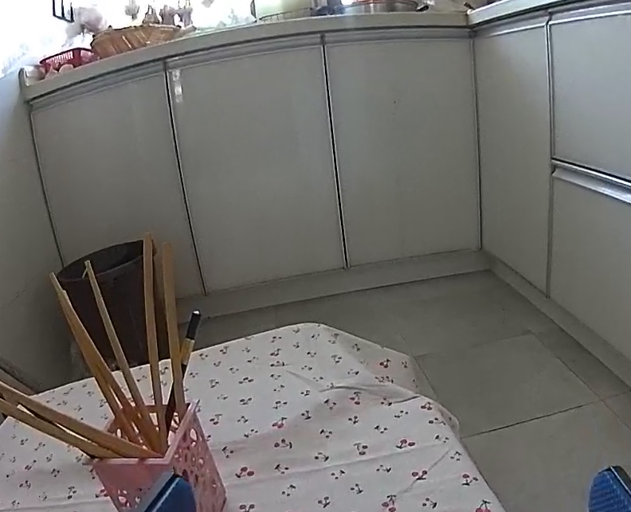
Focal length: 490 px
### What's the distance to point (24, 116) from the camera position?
The camera is 112.4 cm from point (24, 116).

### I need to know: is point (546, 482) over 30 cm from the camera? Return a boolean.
True

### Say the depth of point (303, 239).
It's 135.1 cm away.

